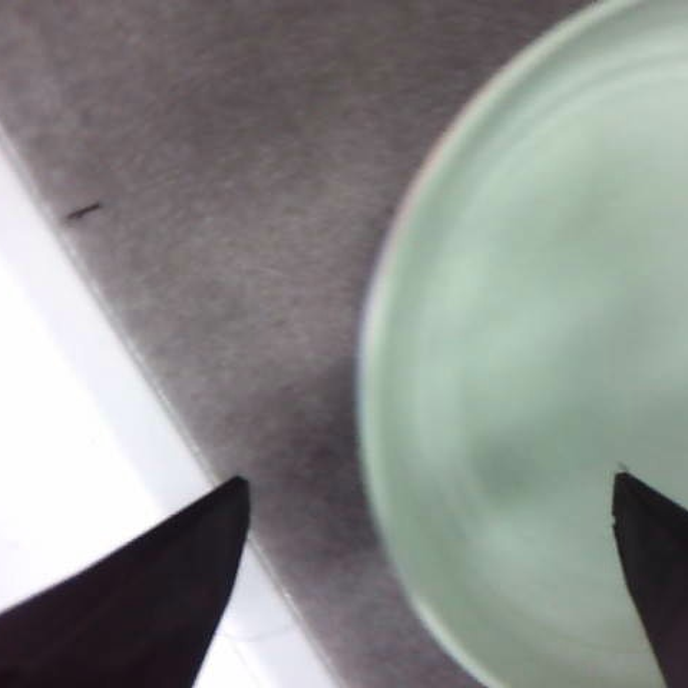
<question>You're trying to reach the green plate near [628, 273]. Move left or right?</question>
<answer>right</answer>
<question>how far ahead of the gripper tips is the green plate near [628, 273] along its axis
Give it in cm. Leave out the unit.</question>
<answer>7.8</answer>
